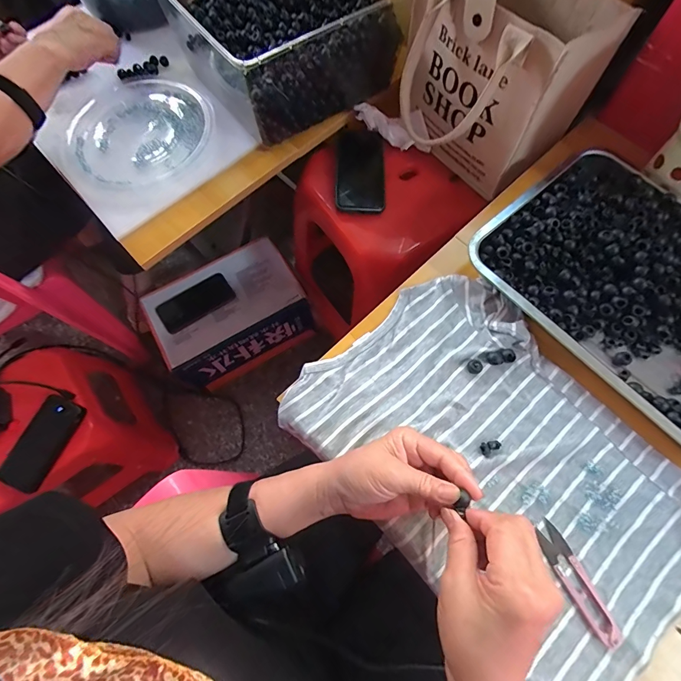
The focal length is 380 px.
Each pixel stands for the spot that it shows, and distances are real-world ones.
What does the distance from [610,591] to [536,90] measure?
1.725 ft

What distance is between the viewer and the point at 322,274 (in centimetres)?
106.5

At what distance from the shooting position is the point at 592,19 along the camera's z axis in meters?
0.43

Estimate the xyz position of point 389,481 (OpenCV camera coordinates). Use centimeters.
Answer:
(4.1, 11.9, 31.7)

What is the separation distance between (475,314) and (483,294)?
25mm

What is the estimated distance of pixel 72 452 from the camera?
2.156 ft

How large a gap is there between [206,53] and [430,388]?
2.239 feet

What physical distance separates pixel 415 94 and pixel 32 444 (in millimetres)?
856

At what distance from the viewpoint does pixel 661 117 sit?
451 mm

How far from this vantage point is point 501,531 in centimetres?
26.1

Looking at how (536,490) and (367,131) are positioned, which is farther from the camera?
(367,131)

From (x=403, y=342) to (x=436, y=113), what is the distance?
38.3 cm

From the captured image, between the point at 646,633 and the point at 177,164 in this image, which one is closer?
the point at 646,633

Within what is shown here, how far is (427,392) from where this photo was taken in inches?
16.07

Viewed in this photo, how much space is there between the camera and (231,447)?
91.7 cm

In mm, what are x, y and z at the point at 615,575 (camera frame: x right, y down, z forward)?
(251, 214, 343)

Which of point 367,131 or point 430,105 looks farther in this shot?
point 367,131

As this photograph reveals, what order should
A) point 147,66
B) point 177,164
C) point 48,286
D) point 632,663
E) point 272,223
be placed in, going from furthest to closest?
point 272,223
point 48,286
point 147,66
point 177,164
point 632,663

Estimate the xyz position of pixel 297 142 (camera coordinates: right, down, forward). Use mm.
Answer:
(-67, -308, 586)

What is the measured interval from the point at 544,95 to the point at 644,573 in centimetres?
50.2

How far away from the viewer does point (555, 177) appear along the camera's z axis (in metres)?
0.46

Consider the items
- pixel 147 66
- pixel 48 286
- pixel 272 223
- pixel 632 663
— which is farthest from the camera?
pixel 272 223

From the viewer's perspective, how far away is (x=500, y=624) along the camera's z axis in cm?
23.2
